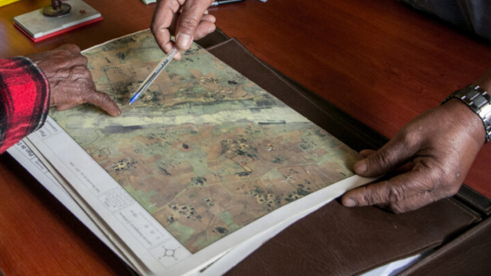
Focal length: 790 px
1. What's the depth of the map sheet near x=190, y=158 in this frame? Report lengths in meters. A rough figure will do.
0.91 m
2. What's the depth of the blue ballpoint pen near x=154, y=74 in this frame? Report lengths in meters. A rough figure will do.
1.02 m
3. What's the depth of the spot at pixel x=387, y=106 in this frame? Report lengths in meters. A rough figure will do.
1.03 m
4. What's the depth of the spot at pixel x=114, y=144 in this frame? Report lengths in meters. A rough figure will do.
0.93 m
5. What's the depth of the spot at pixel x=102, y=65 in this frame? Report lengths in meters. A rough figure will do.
1.07 m
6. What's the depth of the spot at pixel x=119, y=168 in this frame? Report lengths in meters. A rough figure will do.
0.89 m
